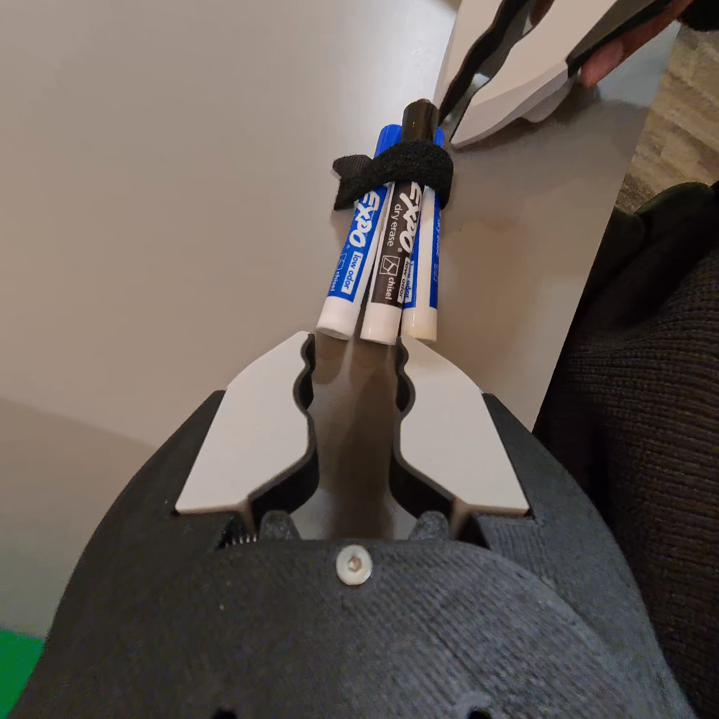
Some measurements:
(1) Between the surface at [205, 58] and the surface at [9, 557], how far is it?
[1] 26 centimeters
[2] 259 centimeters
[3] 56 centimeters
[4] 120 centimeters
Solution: [1]
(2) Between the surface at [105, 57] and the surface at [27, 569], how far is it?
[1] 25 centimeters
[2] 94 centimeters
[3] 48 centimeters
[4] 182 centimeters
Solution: [1]
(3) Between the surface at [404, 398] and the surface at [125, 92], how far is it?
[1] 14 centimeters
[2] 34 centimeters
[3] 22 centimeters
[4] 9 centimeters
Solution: [3]
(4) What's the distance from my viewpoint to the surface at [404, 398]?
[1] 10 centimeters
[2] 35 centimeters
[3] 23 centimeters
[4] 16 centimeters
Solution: [1]
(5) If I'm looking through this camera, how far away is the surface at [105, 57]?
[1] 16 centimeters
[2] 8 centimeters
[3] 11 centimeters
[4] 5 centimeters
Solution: [1]
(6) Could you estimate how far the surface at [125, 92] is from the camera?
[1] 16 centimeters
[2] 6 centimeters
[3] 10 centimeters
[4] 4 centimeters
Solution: [1]
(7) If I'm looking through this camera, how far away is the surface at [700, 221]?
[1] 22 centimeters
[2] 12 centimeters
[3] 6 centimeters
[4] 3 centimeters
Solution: [1]
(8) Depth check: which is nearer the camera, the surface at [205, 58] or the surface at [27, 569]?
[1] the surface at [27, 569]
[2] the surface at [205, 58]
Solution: [1]
